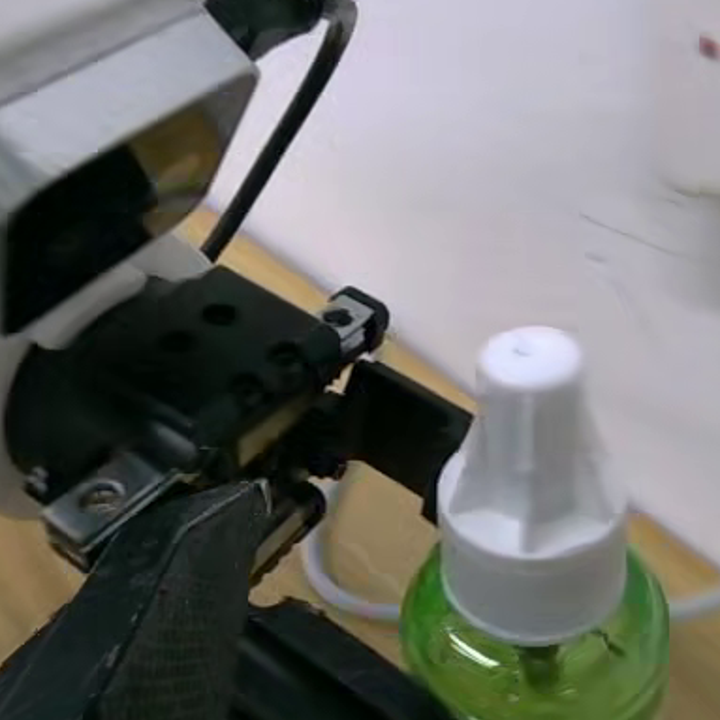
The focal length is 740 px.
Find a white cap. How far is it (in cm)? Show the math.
Pixel: (531, 499)
Edges: (438, 485), (621, 485)
Span in pixels = 621 − 438 = 183 px
Real span ≈ 2.5 cm
Distance = focal length × real span / span in pixels = 740 × 2.5 / 183 = 10.1 cm
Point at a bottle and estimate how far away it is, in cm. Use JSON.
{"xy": [531, 615], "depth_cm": 10.0}
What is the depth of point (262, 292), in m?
0.139
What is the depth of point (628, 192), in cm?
24.8
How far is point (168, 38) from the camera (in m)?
0.080
